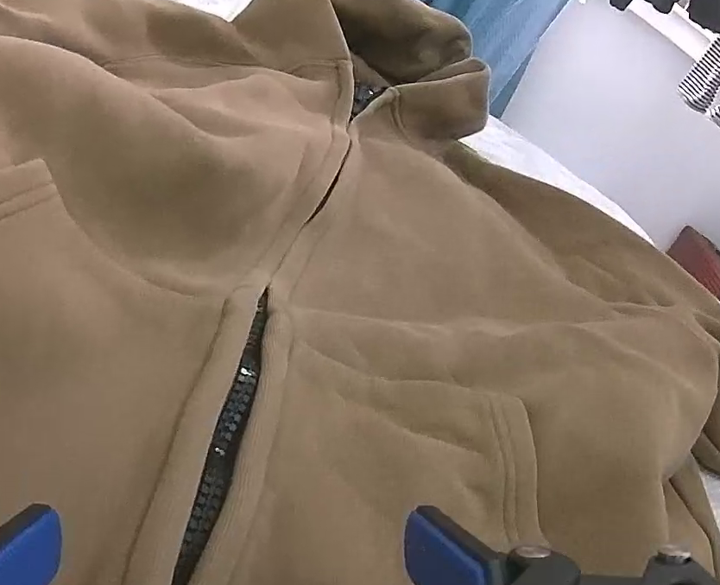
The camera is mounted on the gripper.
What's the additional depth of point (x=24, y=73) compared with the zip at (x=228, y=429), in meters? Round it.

approx. 0.03 m

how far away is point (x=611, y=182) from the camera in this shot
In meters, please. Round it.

approx. 2.42 m

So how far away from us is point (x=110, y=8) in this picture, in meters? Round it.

approx. 0.42 m

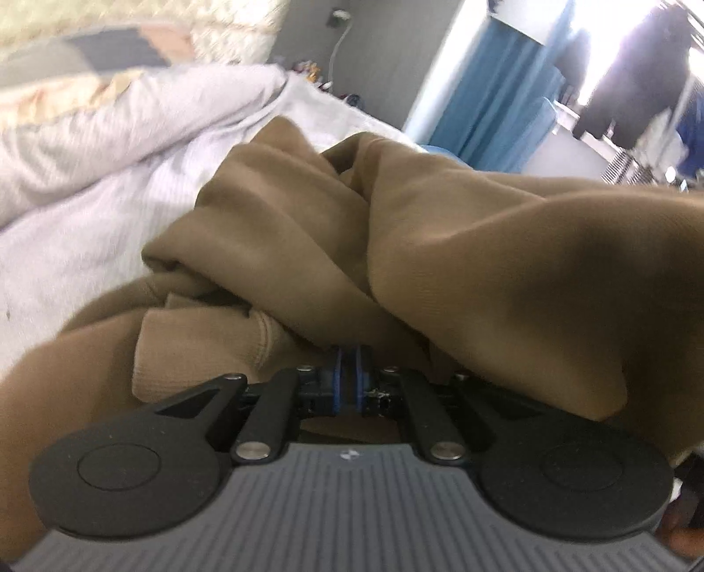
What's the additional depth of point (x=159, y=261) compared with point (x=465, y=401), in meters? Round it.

approx. 0.10 m

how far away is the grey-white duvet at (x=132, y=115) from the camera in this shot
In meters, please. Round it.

approx. 0.27 m

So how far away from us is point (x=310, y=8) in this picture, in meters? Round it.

approx. 0.95 m

